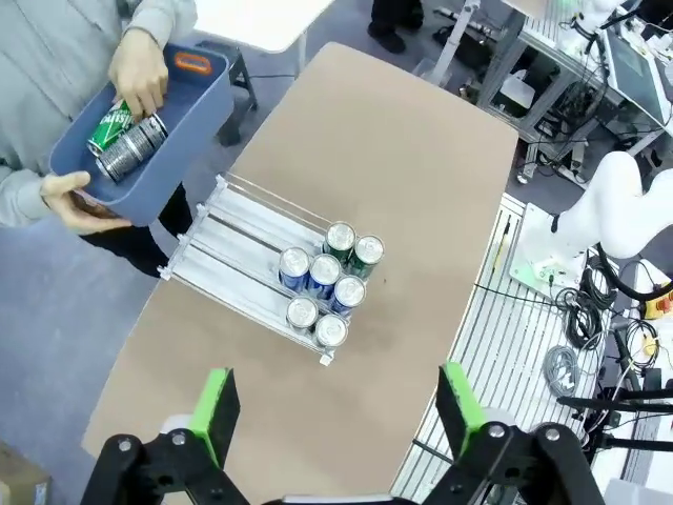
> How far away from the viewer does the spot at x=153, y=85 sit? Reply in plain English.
Estimated at 0.475 m.
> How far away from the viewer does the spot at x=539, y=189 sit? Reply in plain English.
Estimated at 1.939 m.
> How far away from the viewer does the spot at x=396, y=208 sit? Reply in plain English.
Estimated at 0.824 m.
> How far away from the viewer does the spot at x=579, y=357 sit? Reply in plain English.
Estimated at 0.902 m.
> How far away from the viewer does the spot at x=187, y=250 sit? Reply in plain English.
Estimated at 0.735 m.
